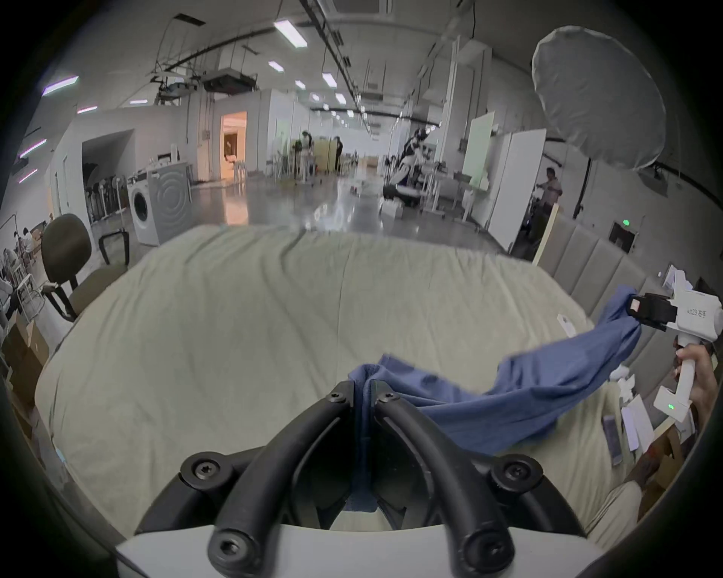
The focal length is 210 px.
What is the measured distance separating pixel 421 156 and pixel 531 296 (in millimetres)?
3590

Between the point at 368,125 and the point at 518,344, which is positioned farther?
the point at 368,125

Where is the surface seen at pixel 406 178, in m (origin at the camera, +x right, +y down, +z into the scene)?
(0.847, -2.129, 3.711)

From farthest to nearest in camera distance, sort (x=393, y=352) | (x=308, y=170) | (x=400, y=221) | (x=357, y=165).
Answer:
1. (x=357, y=165)
2. (x=308, y=170)
3. (x=400, y=221)
4. (x=393, y=352)

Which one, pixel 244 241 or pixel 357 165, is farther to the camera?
pixel 357 165

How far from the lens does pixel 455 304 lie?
588 mm

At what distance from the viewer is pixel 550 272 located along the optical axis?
0.876 meters

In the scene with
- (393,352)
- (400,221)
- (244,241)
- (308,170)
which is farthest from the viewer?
(308,170)

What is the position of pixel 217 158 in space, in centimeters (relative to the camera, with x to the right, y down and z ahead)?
(-470.6, -427.3, 509.2)

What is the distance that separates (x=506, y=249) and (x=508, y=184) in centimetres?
104.3

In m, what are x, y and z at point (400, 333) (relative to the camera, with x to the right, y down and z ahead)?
(0.087, 0.098, 0.471)

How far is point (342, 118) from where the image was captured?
5.515m

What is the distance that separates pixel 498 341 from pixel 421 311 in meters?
0.224

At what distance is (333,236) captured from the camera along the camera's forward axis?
88.5cm

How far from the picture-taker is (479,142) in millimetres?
2982

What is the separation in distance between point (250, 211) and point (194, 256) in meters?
2.769

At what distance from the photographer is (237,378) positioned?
32.2 cm

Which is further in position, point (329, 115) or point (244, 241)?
point (329, 115)

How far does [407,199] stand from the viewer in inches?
143.43

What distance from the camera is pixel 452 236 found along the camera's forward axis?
2774 millimetres

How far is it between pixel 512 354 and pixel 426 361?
25.0cm

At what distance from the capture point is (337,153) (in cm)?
587.5

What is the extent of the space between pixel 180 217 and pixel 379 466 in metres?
2.832
